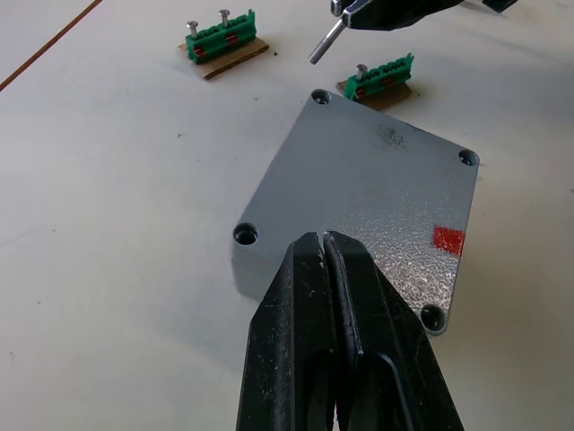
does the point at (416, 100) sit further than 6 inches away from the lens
Yep.

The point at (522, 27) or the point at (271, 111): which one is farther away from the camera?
The point at (522, 27).

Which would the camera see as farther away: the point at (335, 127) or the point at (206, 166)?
The point at (206, 166).

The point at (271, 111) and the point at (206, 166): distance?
2.1 inches.

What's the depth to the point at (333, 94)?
5.7 inches.

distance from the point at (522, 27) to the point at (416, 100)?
5.4 inches.

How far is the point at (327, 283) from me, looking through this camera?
2.7 inches.

